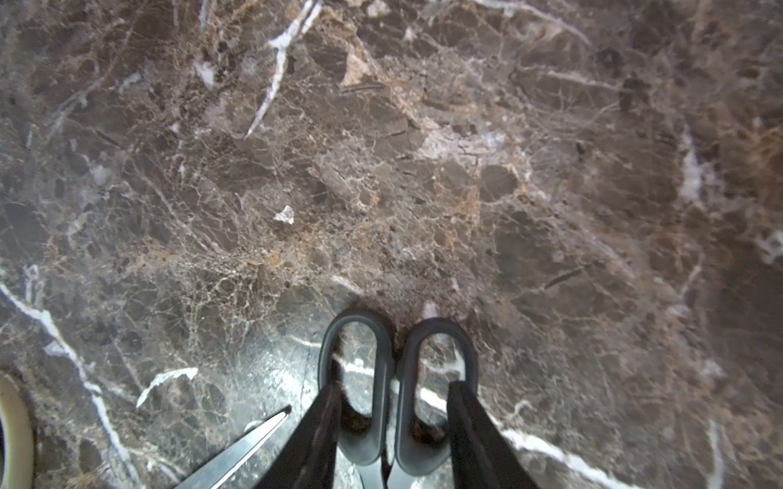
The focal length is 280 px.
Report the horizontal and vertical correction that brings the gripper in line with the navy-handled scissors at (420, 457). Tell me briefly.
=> Approximately 1.0 cm to the right and 5.1 cm down.
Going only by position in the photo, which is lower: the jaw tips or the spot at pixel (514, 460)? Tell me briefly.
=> The spot at pixel (514, 460) is lower in the photo.
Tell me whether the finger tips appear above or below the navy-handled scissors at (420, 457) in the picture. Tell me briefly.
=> The finger tips appear above the navy-handled scissors at (420, 457) in the picture.
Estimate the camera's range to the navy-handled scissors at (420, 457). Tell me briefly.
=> About 12.7 cm.
